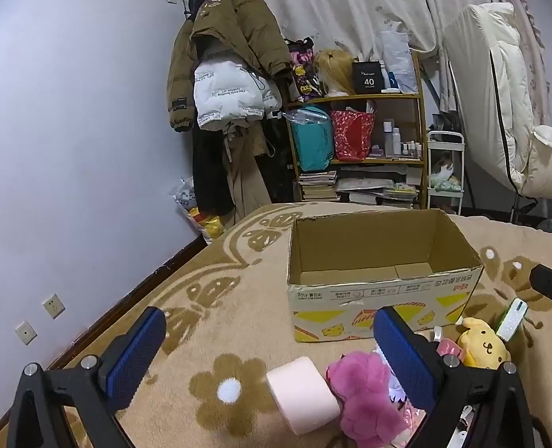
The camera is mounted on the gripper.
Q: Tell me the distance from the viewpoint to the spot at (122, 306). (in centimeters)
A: 102.4
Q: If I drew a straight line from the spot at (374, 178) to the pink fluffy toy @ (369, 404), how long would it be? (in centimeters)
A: 119.7
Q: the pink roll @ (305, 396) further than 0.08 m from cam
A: yep
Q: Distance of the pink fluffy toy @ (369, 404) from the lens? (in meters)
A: 0.166
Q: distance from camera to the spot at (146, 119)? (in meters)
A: 1.074
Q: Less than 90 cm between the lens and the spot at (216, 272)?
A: yep
